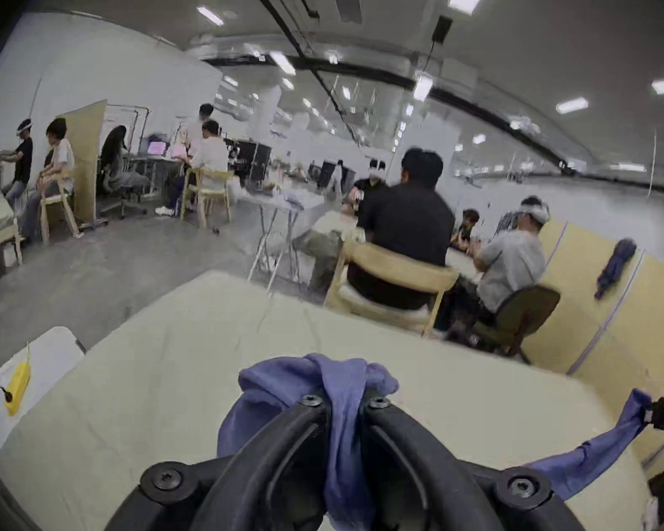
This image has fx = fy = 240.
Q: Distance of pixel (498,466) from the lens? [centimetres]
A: 32.9 centimetres.
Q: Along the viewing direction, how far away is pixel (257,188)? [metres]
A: 1.271 metres.
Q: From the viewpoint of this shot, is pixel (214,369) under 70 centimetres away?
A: Yep.
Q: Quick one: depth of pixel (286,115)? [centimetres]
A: 626.5 centimetres.
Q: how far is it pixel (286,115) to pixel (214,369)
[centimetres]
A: 757.6 centimetres.
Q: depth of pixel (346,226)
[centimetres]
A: 211.6 centimetres.
